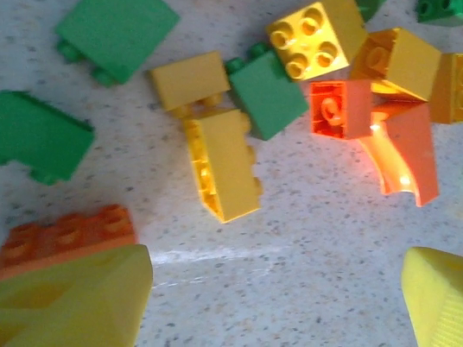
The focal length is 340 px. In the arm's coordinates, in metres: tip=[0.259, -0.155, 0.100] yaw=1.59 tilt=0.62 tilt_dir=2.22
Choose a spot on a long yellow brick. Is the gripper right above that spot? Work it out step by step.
Long yellow brick: pixel (221, 166)
Going straight down, the gripper lands at: (188, 187)
Error right in the image: about 0.006 m
Error up in the image: about 0.016 m
Image right, in the arm's axes = (cos(yaw), sin(yaw)) = (cos(1.59), sin(1.59)) = (-0.019, 1.000)
Image up, in the arm's axes = (-sin(yaw), cos(yaw)) = (-1.000, -0.019)
Move = error right * image right + error up * image up = 0.006 * (-0.019, 1.000) + 0.016 * (-1.000, -0.019) = (-0.016, 0.006) m
New position = tip + move = (0.259, -0.155) + (-0.016, 0.006) = (0.243, -0.149) m
Distance to move = sqrt((-0.016)^2 + 0.006^2) = 0.017 m
Lined up (within 0.02 m)? 0.017 < 0.02, so yes
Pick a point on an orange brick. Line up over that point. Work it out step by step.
Orange brick: pixel (64, 235)
Going straight down, the gripper lands at: (188, 187)
Error right in the image: about -0.054 m
Error up in the image: about -0.005 m
Image right, in the arm's axes = (cos(yaw), sin(yaw)) = (cos(1.59), sin(1.59)) = (-0.019, 1.000)
Image up, in the arm's axes = (-sin(yaw), cos(yaw)) = (-1.000, -0.019)
Move = error right * image right + error up * image up = -0.054 * (-0.019, 1.000) + (-0.005) * (-1.000, -0.019) = (0.006, -0.054) m
New position = tip + move = (0.259, -0.155) + (0.006, -0.054) = (0.265, -0.209) m
Distance to move = sqrt(0.006^2 + (-0.054)^2) = 0.054 m
Lined up before the move (within 0.02 m)? 0.054 >= 0.02, so no
